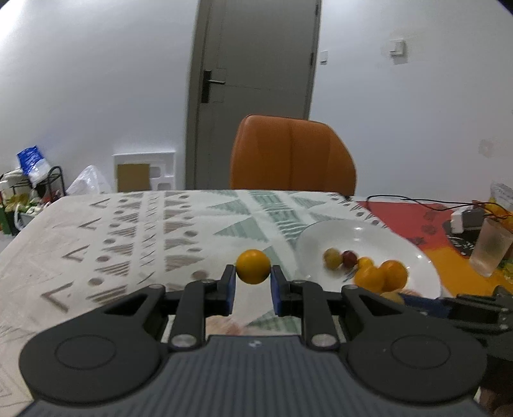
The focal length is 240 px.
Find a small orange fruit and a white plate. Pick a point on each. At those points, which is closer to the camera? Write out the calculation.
Small orange fruit: at (253, 264), depth ≈ 15.0 cm
White plate: at (374, 242), depth ≈ 33.6 cm
Depths: 15.0 < 33.6
Answer: small orange fruit
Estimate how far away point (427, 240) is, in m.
0.417
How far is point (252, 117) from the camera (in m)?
0.725
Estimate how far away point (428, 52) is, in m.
0.609
